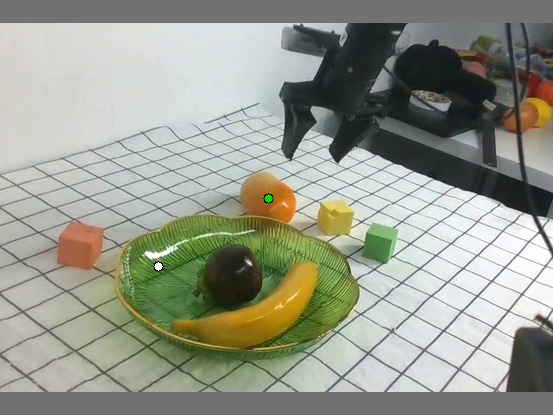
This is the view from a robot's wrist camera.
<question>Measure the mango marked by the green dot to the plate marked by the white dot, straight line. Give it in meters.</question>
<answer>My estimate is 0.177 metres.</answer>
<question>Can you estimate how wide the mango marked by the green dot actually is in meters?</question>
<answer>Approximately 0.076 metres.</answer>
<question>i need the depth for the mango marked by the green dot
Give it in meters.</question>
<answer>About 0.818 metres.</answer>
